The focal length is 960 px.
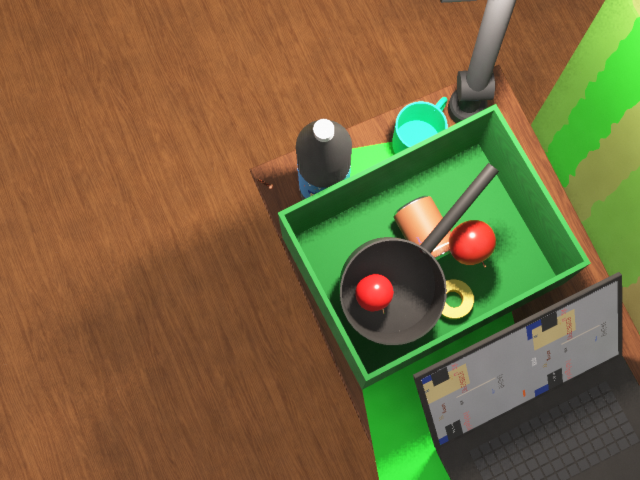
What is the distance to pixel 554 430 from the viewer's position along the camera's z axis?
1595mm

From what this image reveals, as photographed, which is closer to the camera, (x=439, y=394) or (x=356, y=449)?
(x=439, y=394)

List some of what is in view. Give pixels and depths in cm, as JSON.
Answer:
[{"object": "pot", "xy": [405, 277], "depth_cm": 160.5}, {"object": "bottle", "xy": [322, 156], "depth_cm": 144.5}]

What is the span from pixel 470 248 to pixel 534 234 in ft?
0.59

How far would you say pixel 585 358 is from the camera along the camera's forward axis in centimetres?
158.3

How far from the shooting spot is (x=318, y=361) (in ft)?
7.65

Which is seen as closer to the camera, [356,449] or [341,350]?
[341,350]

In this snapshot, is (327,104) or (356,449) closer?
(356,449)

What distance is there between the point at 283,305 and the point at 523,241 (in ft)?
2.73

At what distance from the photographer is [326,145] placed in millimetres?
1428

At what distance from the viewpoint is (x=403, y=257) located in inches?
63.10

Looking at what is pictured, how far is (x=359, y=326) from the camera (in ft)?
5.15

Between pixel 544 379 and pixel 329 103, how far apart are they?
1.14 meters

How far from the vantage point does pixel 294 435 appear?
2.29 metres

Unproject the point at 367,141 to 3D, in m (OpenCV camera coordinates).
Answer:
(0.086, -0.178, 1.729)

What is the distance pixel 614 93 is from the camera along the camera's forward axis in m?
1.83

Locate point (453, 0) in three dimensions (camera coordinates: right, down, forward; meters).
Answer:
(0.210, -0.376, 1.499)

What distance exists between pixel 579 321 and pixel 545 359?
0.281 feet
